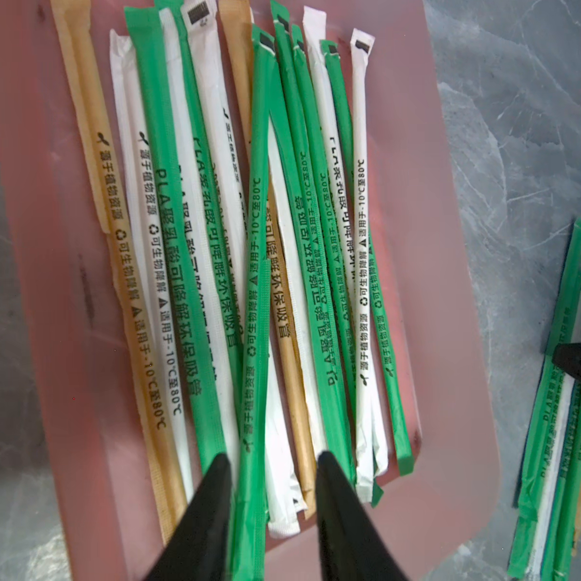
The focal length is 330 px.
1. am i left of the loose straws seen at (559,403)
A) No
B) Yes
B)
2. Along the approach vector, what's the offset from the TCP to the loose straws seen at (559,403)?
A) 13 centimetres
B) 22 centimetres
A)
3. So how far away from us is the green straw seen at (258,302) in this picture?
A) 38 centimetres
B) 23 centimetres
C) 14 centimetres
C)
4. To line the tool tip up with the green straw seen at (258,302), do you move up or down in the image?
A) down
B) up
B)
